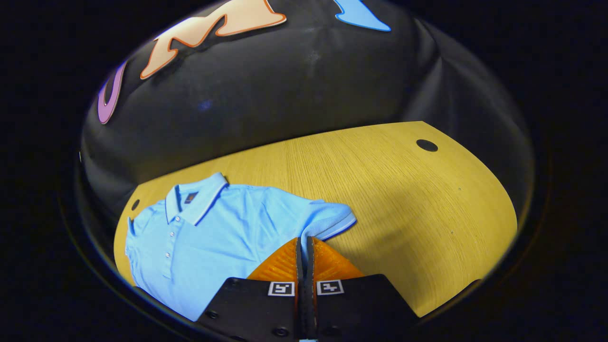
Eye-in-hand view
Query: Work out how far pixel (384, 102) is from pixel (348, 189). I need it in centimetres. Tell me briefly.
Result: Close to 31.3cm.
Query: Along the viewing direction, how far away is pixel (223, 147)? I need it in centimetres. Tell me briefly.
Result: 32.4cm, roughly.
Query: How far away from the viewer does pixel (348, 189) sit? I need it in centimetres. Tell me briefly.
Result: Depth: 19.8cm.
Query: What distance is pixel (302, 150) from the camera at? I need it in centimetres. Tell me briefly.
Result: Depth: 29.3cm.
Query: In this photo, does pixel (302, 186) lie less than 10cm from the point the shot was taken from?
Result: no
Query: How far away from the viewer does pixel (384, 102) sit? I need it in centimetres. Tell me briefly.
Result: Roughly 32.5cm.
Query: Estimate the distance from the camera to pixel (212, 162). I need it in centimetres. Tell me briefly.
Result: Close to 32.5cm.
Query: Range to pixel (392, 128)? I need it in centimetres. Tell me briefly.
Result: About 31.8cm.
